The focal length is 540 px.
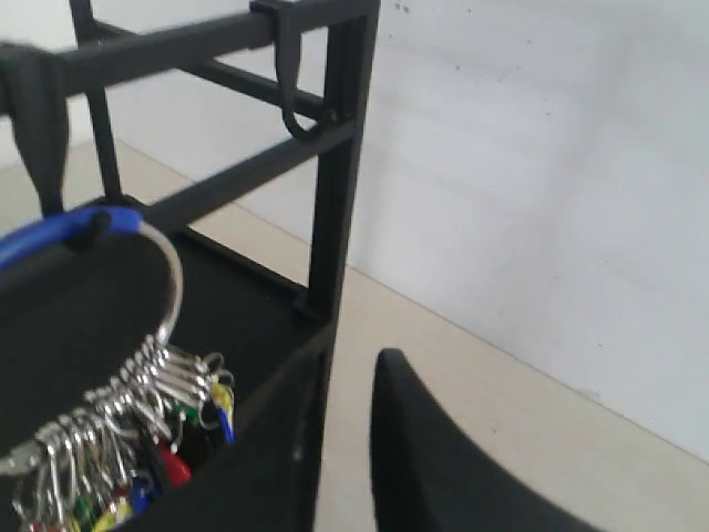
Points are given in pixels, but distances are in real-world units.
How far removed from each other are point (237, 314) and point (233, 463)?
30.7 centimetres

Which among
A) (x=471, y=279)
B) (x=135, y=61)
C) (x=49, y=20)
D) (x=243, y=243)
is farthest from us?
(x=49, y=20)

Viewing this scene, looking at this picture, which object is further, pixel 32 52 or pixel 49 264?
pixel 49 264

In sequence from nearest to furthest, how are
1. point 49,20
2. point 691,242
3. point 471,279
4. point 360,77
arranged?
point 360,77 → point 691,242 → point 471,279 → point 49,20

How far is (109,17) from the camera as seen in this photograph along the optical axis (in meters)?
0.820

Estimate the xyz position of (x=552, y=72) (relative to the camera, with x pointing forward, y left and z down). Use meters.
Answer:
(0.459, -0.166, -0.142)

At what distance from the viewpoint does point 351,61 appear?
0.861ft

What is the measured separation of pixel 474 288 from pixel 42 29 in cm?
73.7

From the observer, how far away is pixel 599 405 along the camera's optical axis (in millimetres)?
572

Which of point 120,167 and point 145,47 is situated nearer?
point 145,47

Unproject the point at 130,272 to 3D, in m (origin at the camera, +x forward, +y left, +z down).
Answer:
(0.408, 0.165, 0.022)

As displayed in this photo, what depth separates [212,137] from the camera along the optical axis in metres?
0.800

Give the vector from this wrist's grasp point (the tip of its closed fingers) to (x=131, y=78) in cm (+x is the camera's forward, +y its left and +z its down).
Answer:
(3.8, 6.3, -7.9)

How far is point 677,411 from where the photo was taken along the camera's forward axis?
1.712ft

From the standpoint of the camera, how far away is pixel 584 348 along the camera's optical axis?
1.822 feet

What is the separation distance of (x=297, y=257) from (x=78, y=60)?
605 mm

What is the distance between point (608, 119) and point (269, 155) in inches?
12.89

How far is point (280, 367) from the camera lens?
0.332 metres

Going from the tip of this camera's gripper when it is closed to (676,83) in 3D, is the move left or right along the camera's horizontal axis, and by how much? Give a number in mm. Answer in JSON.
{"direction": "right", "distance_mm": 240}

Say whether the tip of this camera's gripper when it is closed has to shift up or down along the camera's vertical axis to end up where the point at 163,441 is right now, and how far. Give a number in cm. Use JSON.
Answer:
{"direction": "down", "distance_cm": 4.8}

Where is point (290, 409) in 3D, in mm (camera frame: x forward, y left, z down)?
(89, 10, 27)

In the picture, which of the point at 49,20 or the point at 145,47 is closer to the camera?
the point at 145,47

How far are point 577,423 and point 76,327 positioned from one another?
18.25 inches

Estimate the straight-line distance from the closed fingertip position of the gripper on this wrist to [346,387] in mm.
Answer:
455

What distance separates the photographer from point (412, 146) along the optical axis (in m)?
0.578

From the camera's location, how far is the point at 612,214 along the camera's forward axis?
1.571 feet

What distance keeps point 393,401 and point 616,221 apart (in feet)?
1.470
